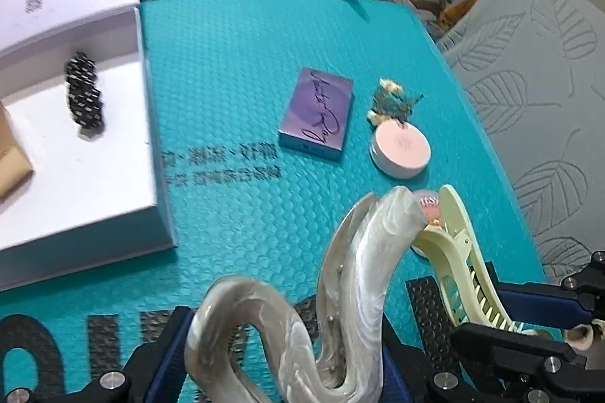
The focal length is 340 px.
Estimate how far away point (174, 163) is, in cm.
24.8
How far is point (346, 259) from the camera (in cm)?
9.9
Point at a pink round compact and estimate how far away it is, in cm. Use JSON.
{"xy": [400, 150], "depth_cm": 25.0}
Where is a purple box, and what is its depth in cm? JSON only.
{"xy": [315, 117], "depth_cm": 26.0}
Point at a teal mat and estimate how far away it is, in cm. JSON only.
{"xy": [233, 85], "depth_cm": 28.5}
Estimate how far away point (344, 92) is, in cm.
27.6
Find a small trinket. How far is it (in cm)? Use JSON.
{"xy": [390, 98], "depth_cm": 26.5}
